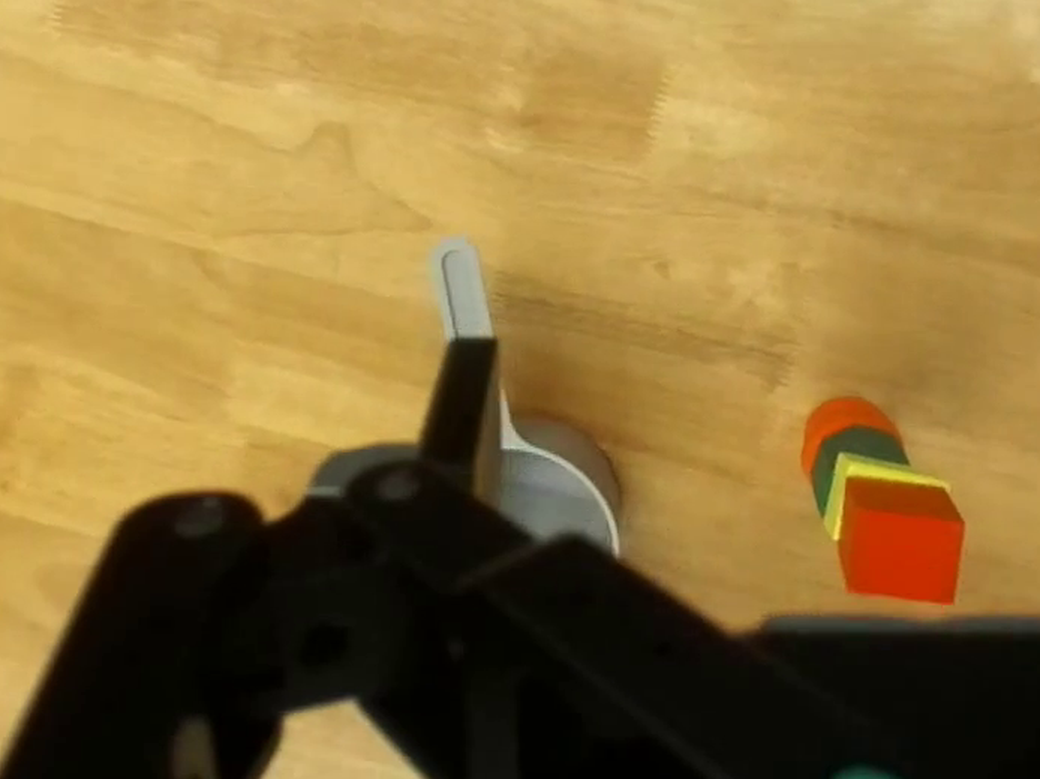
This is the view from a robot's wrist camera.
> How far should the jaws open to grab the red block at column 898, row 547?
3.6 cm
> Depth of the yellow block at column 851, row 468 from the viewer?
37.2 cm
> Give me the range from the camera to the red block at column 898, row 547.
33.9 cm
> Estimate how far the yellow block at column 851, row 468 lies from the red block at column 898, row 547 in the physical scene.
3.8 cm
